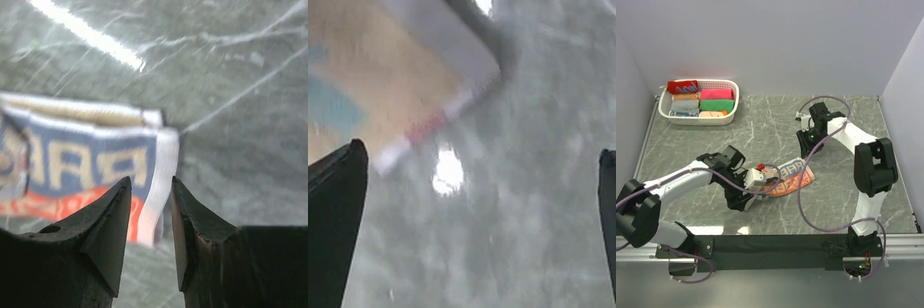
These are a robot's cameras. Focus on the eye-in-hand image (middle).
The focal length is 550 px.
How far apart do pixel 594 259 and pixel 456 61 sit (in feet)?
0.36

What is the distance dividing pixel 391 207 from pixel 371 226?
0.035 feet

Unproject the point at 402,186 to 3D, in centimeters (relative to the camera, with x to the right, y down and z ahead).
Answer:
(-2.1, 1.1, 20.6)

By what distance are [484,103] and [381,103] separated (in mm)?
37

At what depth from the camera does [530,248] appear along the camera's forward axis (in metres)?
0.23

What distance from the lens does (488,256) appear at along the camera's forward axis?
0.747 ft

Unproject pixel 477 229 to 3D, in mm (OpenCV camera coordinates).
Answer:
(6, 29, 221)

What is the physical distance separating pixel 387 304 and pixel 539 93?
0.10 metres

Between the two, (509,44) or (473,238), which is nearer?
(509,44)

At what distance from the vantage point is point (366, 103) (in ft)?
0.60

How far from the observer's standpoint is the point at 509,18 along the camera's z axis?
0.18 m

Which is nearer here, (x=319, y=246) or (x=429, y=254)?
(x=319, y=246)

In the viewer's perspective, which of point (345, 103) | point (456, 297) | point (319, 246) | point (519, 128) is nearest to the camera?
point (319, 246)

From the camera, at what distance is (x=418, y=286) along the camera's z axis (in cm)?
22.7

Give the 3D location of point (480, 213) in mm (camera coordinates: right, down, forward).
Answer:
(7, 23, 217)

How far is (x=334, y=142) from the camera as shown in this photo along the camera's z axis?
188mm

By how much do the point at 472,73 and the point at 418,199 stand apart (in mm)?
52

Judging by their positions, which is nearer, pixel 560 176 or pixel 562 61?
pixel 562 61

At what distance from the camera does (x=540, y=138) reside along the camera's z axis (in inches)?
8.18

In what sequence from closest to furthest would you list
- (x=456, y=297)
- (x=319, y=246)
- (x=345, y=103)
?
(x=319, y=246)
(x=345, y=103)
(x=456, y=297)

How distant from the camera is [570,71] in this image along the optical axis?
198 millimetres

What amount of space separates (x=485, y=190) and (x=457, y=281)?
1.67 inches

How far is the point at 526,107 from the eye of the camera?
20.1 cm
